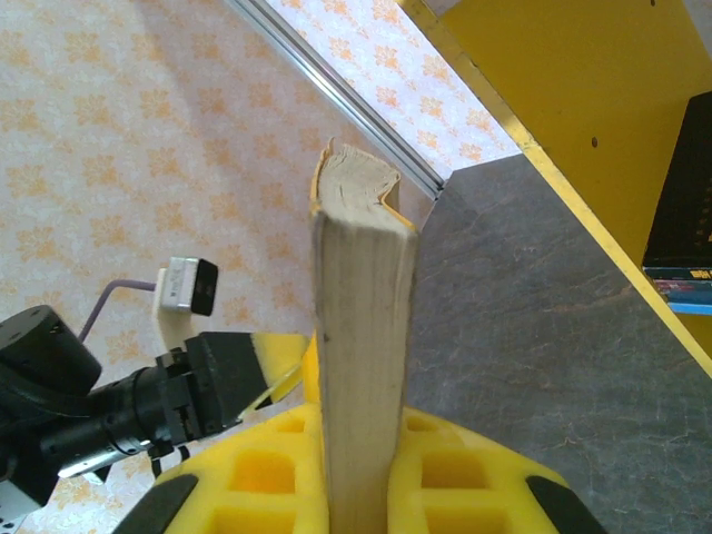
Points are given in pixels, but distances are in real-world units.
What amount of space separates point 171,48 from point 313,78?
0.26 meters

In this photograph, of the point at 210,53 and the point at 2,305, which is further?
the point at 210,53

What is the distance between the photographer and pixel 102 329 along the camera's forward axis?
0.67 metres

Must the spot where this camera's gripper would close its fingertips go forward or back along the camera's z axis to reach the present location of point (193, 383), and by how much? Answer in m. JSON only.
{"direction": "forward", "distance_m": 0.181}

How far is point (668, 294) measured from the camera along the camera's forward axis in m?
0.29

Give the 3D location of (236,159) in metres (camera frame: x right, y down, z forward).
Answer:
(-0.225, -0.188, 0.786)

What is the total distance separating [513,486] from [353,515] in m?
0.03

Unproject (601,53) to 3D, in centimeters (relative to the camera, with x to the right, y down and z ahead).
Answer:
(14.7, -12.8, 26.3)

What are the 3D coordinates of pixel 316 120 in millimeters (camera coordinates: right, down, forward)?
(-88, -286, 869)

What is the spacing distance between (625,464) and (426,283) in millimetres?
436

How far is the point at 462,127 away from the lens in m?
0.82

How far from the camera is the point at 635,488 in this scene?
1.225ft

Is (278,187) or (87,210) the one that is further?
(278,187)

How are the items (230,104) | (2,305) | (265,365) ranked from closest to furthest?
(265,365) → (2,305) → (230,104)

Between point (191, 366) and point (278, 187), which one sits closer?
point (191, 366)

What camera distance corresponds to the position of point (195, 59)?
0.75 m

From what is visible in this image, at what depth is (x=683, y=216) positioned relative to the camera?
27.8cm

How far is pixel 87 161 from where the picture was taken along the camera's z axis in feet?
2.18

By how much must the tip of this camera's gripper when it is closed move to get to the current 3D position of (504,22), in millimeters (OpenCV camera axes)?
(72, -156, 124)

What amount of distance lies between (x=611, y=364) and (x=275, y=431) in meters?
0.47

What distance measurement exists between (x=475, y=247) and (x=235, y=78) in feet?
1.72

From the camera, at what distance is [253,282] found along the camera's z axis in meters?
0.80

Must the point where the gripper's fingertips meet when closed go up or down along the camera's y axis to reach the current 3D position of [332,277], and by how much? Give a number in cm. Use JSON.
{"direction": "up", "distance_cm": 3.3}

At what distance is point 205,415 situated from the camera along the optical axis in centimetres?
27.1

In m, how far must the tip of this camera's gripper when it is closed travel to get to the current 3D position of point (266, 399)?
0.20

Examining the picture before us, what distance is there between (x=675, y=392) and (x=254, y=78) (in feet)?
2.57

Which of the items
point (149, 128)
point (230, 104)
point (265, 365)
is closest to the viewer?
point (265, 365)
